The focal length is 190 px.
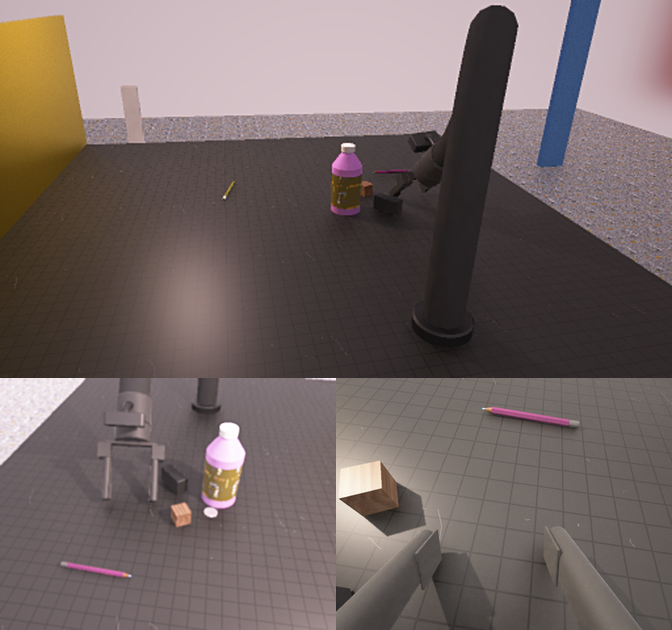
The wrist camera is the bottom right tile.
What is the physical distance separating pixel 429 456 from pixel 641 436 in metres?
0.24

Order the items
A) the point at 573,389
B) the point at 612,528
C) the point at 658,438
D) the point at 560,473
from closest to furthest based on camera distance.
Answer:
the point at 612,528 < the point at 560,473 < the point at 658,438 < the point at 573,389

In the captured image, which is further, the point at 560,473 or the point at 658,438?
the point at 658,438

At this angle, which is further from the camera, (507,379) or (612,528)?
(507,379)

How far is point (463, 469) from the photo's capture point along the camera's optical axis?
0.18 meters

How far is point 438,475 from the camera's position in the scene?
176 millimetres

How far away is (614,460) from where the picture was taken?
196 millimetres

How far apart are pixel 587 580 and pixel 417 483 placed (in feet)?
0.51

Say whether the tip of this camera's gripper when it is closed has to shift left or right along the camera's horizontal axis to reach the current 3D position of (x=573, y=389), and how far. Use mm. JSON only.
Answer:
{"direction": "right", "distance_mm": 106}

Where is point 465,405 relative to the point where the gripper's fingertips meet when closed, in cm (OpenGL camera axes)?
(-3.9, 15.0, -9.8)

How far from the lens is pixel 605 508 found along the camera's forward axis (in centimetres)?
16.6

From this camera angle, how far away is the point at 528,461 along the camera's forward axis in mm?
189

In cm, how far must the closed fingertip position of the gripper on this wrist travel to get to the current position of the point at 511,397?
20.1

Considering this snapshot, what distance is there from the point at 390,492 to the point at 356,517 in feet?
0.12

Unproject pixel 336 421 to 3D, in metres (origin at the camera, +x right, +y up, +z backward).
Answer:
(-0.185, 0.091, -0.206)

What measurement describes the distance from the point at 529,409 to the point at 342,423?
0.21 metres

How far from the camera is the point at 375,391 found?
9.36 inches

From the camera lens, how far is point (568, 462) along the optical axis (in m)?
0.19

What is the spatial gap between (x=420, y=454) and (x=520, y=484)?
10.5cm

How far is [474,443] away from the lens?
199 millimetres

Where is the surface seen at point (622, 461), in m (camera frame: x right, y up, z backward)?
(0.123, 0.044, -0.196)

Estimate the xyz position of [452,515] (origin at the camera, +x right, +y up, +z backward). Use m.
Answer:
(-0.043, -0.009, -0.156)

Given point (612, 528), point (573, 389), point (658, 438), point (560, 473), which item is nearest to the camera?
point (612, 528)

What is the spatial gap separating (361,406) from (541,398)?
22.0cm

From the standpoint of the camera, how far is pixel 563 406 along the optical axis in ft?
0.78
